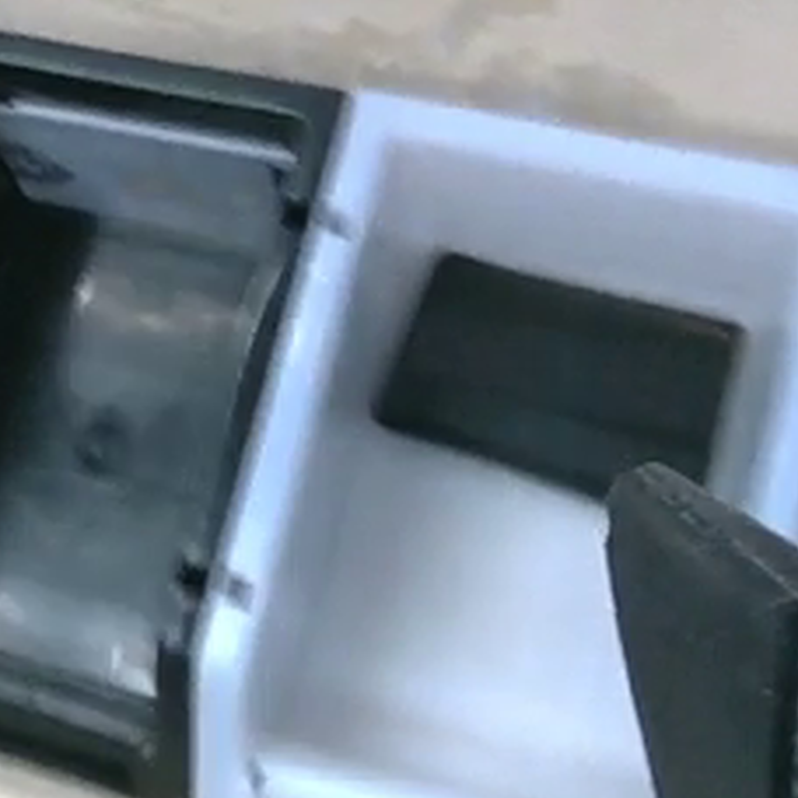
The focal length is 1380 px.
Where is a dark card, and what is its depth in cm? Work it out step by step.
Position in the image: (558, 369)
Edges: (401, 344), (716, 426)
Apparent span = sqrt((716 - 401)^2 + (426 - 344)^2) = 325 px
Actual span: about 8.6 cm
Depth = focal length * actual span / apparent span = 1380 * 8.6 / 325 = 36.5 cm
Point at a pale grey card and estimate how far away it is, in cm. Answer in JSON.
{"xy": [131, 155], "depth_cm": 37.5}
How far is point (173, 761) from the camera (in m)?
0.323
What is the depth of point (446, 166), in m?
0.333
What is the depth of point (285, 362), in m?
0.313
